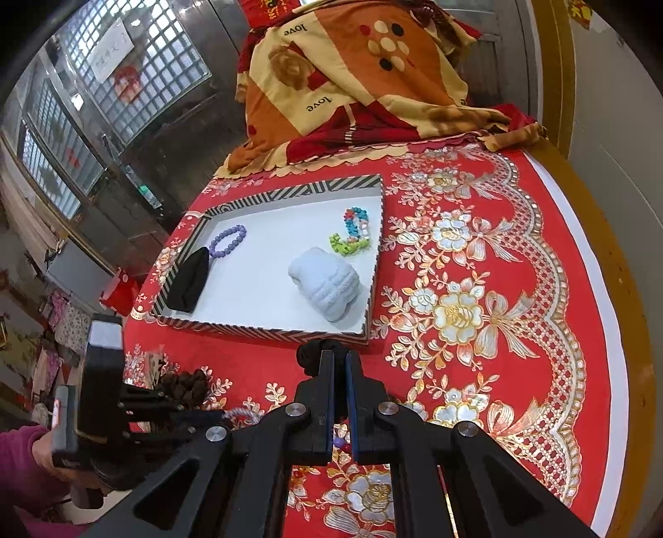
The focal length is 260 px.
Measured from the camera, the point at (326,299) is 22.9 cm away.
The camera's distance to the point at (481,219) comes out to 27.0 cm.
When the point at (484,226) and the point at (173,167) are compared by distance to the camera, the closer is the point at (484,226).
Given the point at (153,362) and the point at (199,188), the farther one from the lens is the point at (199,188).
Along the camera's viewing axis, the point at (364,461) is 6.4 cm out.
The real-world distance between the point at (481,219) and the point at (364,461) is approximately 30.4 cm.
The point at (326,299) lies at a distance from the point at (199,188) of about 108.8 cm.
